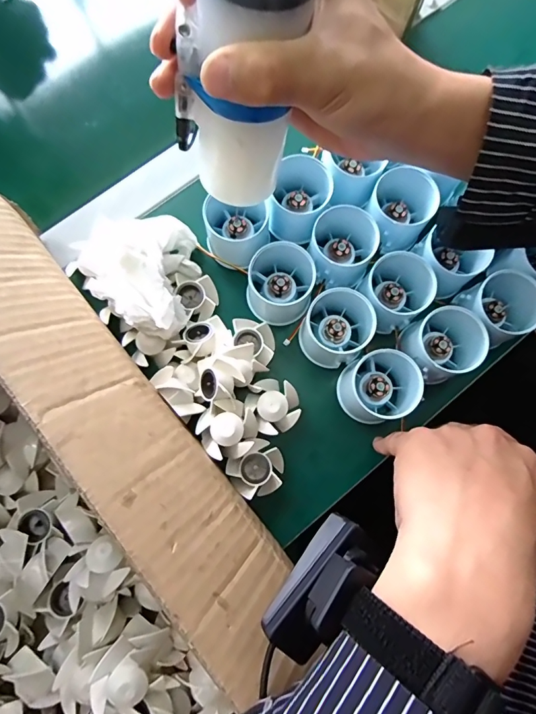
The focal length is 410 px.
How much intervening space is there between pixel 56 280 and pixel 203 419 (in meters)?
0.14

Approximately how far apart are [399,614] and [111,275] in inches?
11.13

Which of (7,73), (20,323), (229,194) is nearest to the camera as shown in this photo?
(20,323)

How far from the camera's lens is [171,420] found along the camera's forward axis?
0.28m

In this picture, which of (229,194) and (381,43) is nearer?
(381,43)

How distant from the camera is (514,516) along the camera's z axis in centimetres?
20.1

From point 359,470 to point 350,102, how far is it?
25.3 cm

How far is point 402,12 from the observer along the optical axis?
14.51 inches

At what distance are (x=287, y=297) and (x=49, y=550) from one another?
255mm

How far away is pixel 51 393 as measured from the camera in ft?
0.76

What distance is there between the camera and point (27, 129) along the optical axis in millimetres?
818

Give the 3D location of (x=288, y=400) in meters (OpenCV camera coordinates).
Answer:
(0.017, 0.035, 0.329)

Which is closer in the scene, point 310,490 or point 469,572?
point 469,572

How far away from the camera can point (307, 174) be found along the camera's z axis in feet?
1.15

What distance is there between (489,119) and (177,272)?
0.772 ft

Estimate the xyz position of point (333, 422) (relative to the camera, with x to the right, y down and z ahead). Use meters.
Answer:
(0.054, 0.055, 0.341)

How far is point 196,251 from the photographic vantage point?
0.36m

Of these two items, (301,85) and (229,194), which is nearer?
(301,85)

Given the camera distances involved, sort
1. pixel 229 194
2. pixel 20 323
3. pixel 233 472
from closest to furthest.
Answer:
pixel 20 323 < pixel 229 194 < pixel 233 472

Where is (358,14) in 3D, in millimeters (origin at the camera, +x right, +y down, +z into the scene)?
(44, -167, 199)

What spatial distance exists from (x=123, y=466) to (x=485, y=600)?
0.613 feet

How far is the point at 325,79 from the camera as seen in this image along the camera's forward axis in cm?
19.1

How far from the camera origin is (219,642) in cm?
20.7
